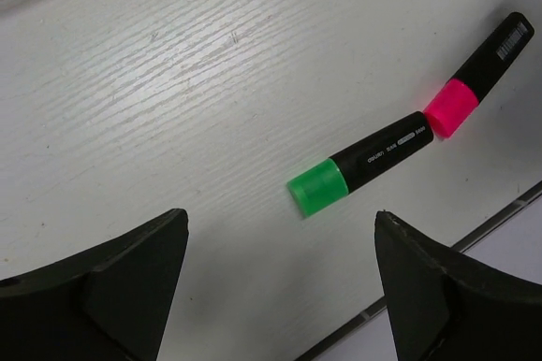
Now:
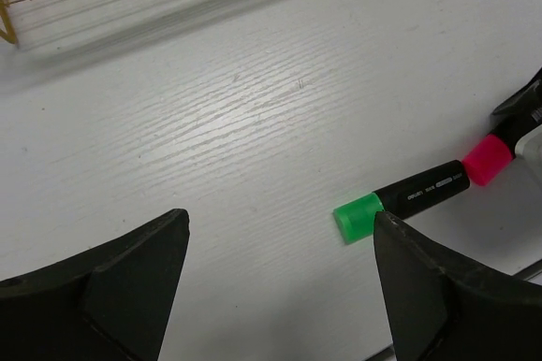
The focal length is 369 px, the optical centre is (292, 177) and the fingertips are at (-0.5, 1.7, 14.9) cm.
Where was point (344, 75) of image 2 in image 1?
[285, 22]
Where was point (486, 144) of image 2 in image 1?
[449, 90]
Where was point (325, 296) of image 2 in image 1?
[289, 273]
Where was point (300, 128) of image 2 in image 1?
[239, 92]
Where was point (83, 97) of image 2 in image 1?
out of view
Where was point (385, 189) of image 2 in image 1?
[342, 154]
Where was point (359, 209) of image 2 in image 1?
[315, 178]
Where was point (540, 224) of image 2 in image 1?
[506, 171]
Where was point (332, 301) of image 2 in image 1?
[296, 278]
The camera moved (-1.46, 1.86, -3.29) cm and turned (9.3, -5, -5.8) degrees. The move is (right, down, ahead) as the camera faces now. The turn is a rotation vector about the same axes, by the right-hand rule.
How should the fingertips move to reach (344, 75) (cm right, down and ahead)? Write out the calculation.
In image 1: (285, 22)
Lens distortion: small
Without the rotation = (285, 22) rotated by (-9.3, 5, 5.8) degrees = (329, 90)
Parallax in x = 329 - 344 = -15 px
Pixels from centre = 329 - 292 = 37 px
Depth = (focal length · move right - pixels from centre · move ahead) / parallax = (369 · (-1.46) - 37 · (-3.29)) / (-15) = (-538.74 - (-121.73)) / (-15) = -417.01 / (-15) = 27.8 cm
Right of the camera = (x - centre x) · depth / focal length = (344 - 292) · 27.8 / 369 = 3.9 cm
Down from the camera = (y - centre y) · depth / focal length = (75 - 177) · 27.8 / 369 = -7.7 cm
Offset = (right, down, depth) - fingertips = (3.9, -7.7, 27.8) - (-0.5, 1.7, 14.9) = (4.4, -9.4, 12.9) cm
Between the fingers? no
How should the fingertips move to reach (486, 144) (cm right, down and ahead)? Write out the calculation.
In image 1: (449, 90)
Lens distortion: small
Without the rotation = (449, 90) rotated by (-9.3, 5, 5.8) degrees = (490, 167)
Parallax in y = 167 - 144 = 23 px
Pixels from centre = 167 - 177 = -10 px
Depth = (focal length · move down - pixels from centre · move ahead) / parallax = (369 · 1.86 - (-10) · (-3.29)) / 23 = (686.34 - 32.9) / 23 = 653.44 / 23 = 28.4 cm
Right of the camera ≈ 15.1 cm
Down from the camera ≈ -2.6 cm
Offset = (right, down, depth) - fingertips = (15.1, -2.6, 28.4) - (-0.5, 1.7, 14.9) = (15.6, -4.3, 13.5) cm
Between the fingers? no
